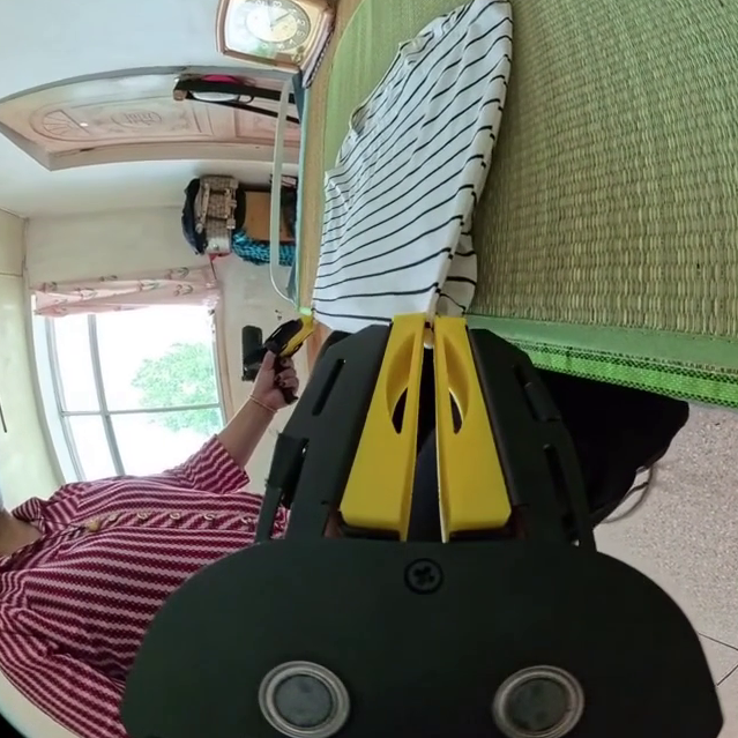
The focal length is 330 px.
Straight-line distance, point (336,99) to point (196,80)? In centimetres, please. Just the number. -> 77.4
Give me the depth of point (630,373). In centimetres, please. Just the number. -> 11.7
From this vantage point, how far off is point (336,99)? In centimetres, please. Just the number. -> 53.7
